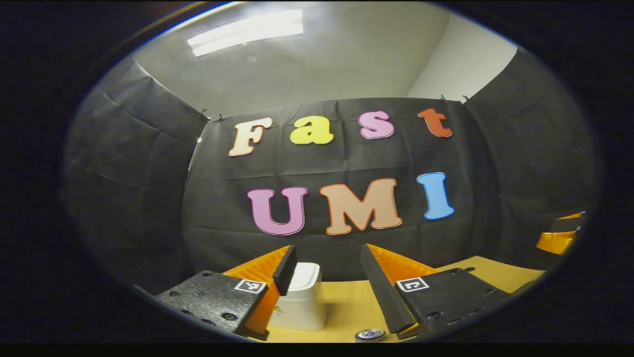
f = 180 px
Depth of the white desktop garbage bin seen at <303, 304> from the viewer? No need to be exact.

Roughly 0.26 metres.

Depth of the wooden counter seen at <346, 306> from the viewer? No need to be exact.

Roughly 0.51 metres.

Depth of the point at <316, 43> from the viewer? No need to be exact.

Roughly 1.52 metres.

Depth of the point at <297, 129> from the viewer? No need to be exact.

Roughly 0.93 metres.

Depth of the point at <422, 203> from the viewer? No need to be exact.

Roughly 0.70 metres.

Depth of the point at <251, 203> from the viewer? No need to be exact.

Roughly 0.86 metres.

